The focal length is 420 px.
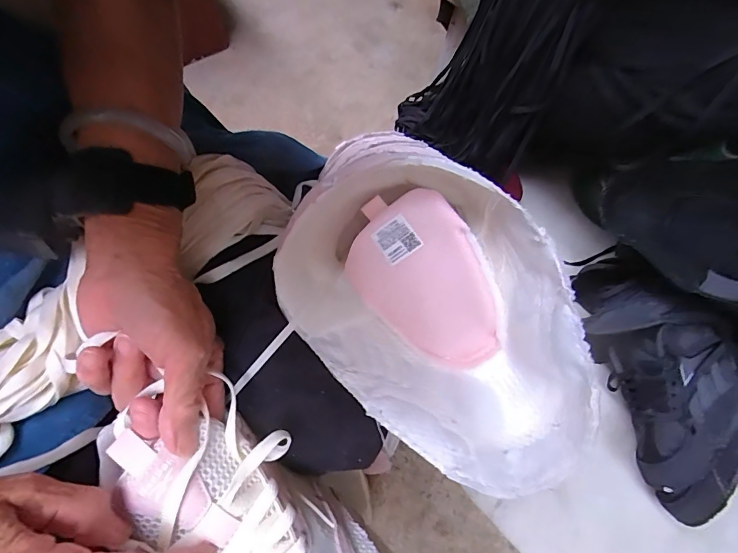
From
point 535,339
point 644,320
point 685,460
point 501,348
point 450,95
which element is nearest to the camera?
point 535,339

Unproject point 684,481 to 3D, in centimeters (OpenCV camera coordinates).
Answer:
(35.9, 23.3, 47.9)

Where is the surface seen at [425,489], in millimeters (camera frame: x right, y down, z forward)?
(76, 286, 566)

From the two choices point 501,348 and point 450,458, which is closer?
point 450,458

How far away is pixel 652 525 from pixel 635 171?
467mm

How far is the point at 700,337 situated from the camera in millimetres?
519

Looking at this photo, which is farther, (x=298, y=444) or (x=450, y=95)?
(x=450, y=95)

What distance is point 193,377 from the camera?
0.746ft

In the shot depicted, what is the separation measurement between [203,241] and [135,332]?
0.268ft

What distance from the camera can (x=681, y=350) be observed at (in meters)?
0.521

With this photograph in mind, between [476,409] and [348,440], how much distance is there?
0.093 metres

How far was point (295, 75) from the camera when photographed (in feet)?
2.944

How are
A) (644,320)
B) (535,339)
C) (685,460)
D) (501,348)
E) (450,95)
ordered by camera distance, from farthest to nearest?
(450,95)
(644,320)
(685,460)
(501,348)
(535,339)

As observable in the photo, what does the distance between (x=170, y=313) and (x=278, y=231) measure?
0.395 ft

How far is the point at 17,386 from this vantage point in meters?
0.253

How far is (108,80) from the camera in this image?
0.232m

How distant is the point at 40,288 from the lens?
0.280m

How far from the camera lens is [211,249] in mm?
283

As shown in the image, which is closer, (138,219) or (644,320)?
(138,219)

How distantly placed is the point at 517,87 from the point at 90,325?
1.816 feet

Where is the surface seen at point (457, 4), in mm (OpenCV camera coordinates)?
(133, -408, 630)

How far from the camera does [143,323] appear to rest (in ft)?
0.717

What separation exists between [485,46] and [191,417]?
2.010 feet
